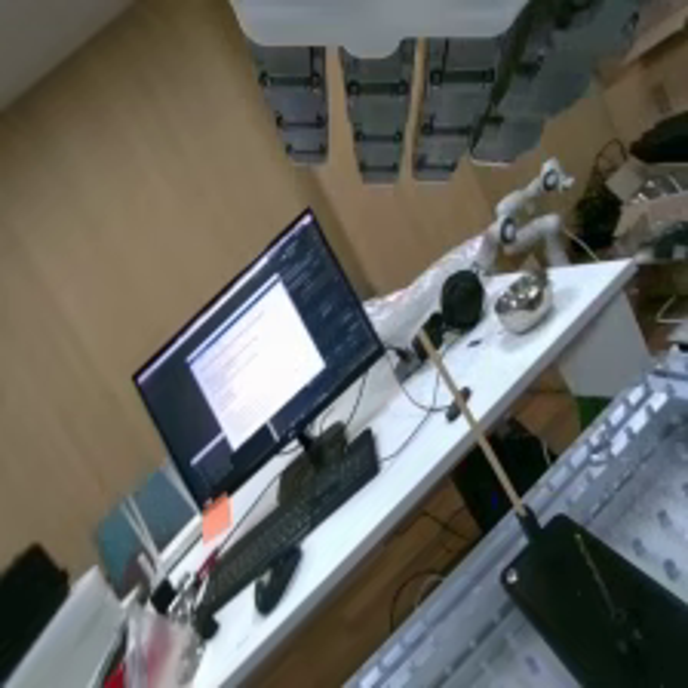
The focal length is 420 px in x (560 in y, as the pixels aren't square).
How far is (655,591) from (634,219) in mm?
2271

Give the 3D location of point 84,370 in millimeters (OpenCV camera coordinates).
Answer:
(-1605, 126, 2539)

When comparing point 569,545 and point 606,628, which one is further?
point 569,545

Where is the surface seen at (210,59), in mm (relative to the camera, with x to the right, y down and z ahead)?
(-823, -1268, 2488)

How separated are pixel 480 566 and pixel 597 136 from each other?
3.228 m

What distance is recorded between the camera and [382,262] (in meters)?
2.558

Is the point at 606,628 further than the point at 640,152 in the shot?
No

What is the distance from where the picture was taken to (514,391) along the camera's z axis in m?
0.702

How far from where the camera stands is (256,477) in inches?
49.76

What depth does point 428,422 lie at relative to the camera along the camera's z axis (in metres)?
0.808

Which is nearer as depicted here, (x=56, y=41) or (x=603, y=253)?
(x=56, y=41)

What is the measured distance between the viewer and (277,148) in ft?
8.452

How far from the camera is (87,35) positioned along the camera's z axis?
2.396 metres

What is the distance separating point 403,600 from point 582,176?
2.495 meters

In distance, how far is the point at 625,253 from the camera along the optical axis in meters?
1.875

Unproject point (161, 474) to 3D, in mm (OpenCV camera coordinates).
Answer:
(-1102, 586, 2465)

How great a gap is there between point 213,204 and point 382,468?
212.8cm

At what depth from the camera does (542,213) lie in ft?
9.430

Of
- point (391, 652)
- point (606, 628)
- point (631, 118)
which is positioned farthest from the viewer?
point (631, 118)

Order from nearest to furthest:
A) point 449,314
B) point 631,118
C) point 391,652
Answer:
point 391,652
point 449,314
point 631,118

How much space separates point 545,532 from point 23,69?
3.015m

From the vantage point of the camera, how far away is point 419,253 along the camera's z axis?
257.5 cm

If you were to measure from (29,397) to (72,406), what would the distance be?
0.251m
